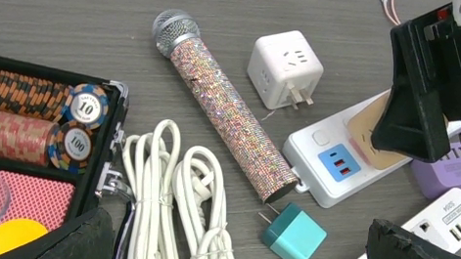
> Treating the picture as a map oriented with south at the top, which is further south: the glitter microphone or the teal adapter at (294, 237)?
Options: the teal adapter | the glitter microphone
the glitter microphone
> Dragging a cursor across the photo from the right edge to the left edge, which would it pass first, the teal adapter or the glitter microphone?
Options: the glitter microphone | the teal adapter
the teal adapter
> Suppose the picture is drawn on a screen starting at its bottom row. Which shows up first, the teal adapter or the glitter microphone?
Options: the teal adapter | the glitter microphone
the teal adapter
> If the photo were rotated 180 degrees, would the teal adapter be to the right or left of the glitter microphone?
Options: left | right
left
